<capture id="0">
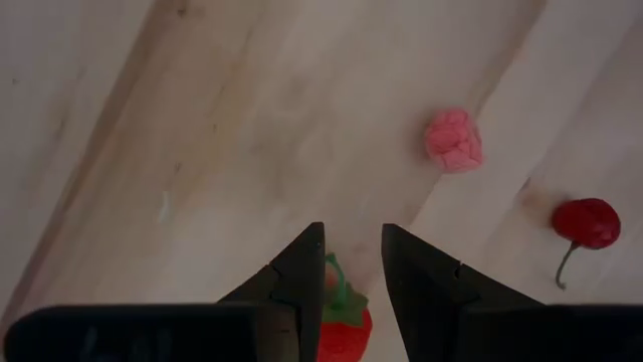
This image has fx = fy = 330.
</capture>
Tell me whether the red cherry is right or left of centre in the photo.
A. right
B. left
A
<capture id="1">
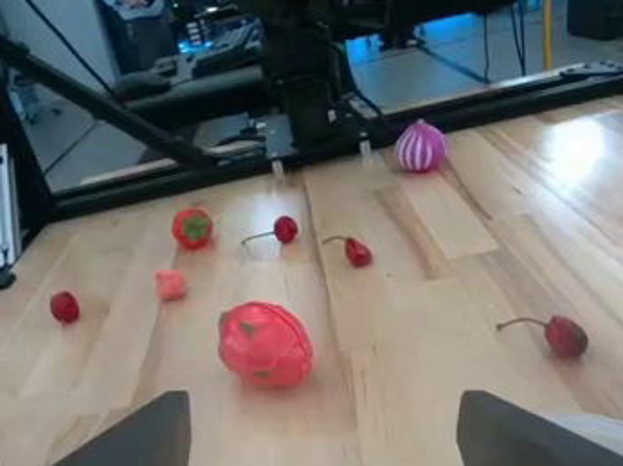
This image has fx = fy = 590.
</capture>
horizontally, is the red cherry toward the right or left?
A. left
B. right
A
